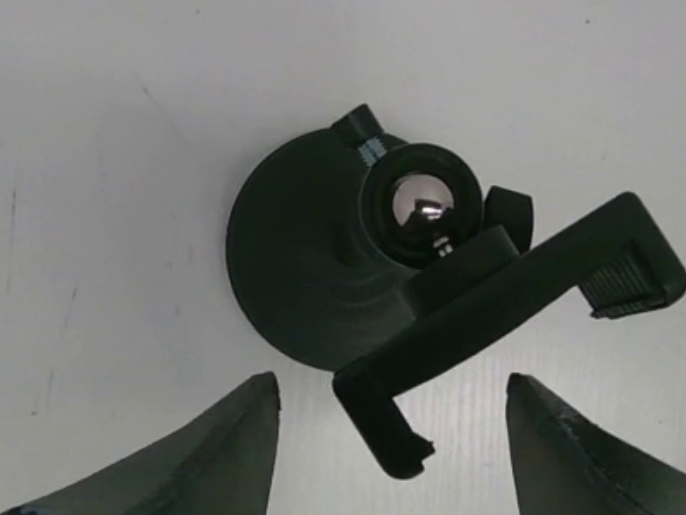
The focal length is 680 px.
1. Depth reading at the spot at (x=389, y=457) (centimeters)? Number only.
13.0
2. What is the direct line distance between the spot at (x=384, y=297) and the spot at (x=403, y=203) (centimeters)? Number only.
16.4
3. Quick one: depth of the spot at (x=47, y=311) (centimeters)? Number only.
30.8
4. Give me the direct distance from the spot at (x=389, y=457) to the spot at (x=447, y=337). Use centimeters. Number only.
2.7
